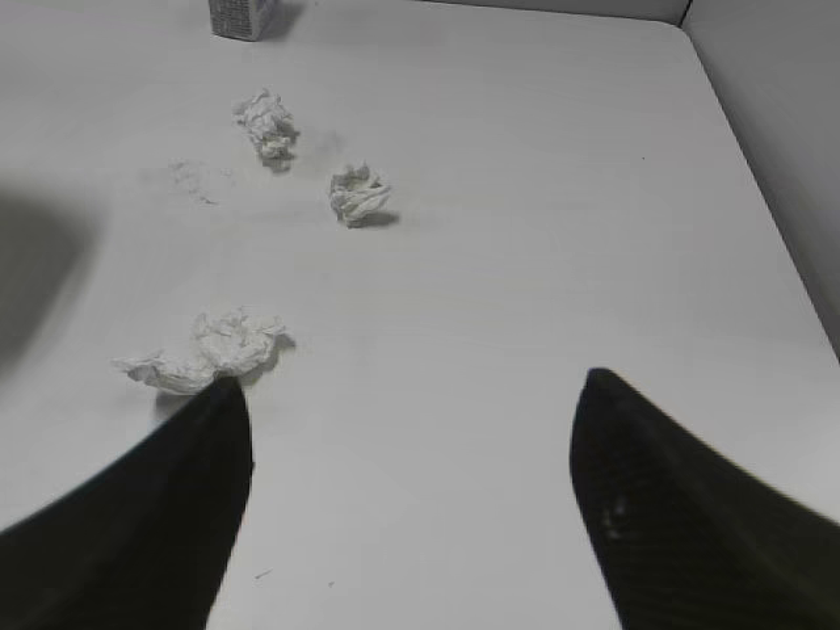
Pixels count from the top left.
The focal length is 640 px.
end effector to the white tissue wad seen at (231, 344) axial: 22.4 cm
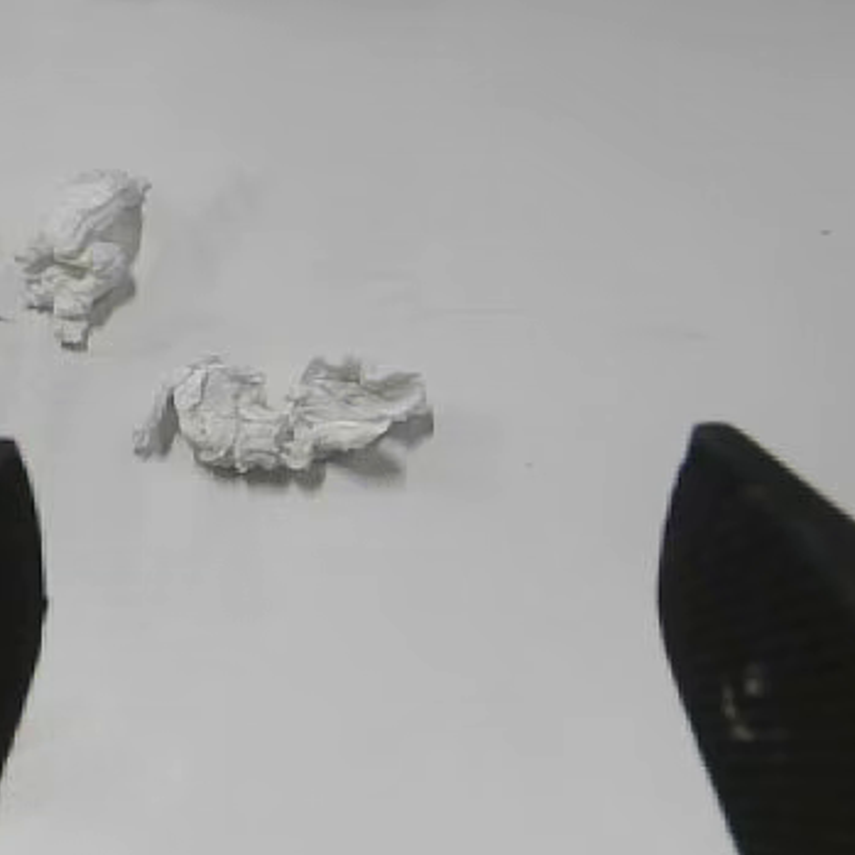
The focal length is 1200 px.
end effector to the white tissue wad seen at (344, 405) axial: 26.0 cm
